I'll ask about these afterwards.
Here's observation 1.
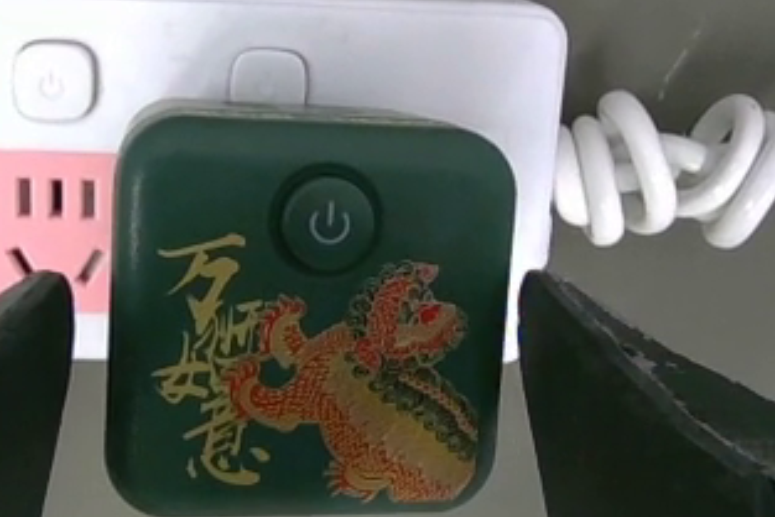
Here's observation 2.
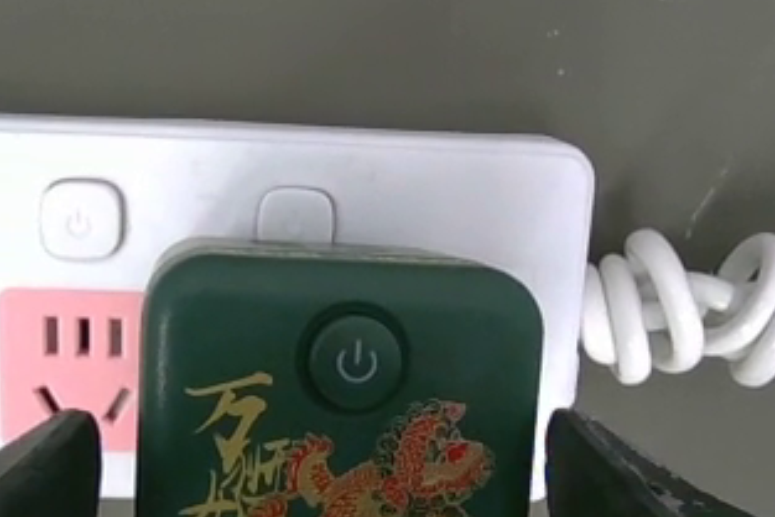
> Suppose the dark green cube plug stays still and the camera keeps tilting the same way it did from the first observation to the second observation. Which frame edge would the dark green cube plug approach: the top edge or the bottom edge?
the bottom edge
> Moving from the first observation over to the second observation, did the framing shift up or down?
up
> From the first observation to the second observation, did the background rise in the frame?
no
